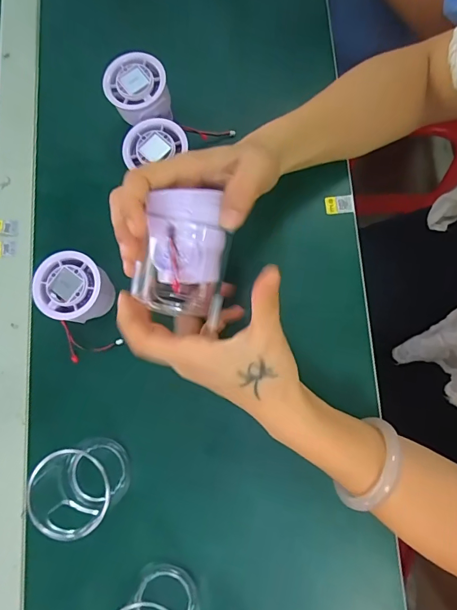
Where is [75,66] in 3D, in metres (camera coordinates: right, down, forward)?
(-0.165, -0.257, 0.432)

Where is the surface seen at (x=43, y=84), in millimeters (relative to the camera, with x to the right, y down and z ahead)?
(-190, -228, 415)

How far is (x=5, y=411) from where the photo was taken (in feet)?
1.208

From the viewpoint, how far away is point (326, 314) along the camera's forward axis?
353 millimetres

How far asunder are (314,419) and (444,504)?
101 mm

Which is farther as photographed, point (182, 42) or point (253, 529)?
point (182, 42)

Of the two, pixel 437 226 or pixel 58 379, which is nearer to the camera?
pixel 58 379

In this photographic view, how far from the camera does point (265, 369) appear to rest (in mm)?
263

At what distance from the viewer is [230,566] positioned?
341 millimetres

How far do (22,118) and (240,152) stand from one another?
10.62 inches

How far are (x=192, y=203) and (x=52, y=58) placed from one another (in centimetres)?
31.4

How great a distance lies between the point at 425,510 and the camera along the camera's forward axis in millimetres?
280

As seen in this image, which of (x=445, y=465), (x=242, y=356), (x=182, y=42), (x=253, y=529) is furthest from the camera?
(x=182, y=42)

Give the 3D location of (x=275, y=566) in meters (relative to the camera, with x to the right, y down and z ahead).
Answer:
(0.038, 0.207, 0.342)

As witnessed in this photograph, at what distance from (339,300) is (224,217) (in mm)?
155

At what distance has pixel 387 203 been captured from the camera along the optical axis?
0.976 meters

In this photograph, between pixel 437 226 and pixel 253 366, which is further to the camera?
pixel 437 226

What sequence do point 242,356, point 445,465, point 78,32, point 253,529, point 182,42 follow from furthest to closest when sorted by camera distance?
1. point 182,42
2. point 78,32
3. point 253,529
4. point 445,465
5. point 242,356

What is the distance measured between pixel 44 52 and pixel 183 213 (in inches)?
12.64

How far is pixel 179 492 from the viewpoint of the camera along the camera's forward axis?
0.348 m

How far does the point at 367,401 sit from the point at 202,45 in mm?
458

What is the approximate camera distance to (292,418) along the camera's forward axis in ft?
0.904

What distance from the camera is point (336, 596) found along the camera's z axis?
0.337 metres
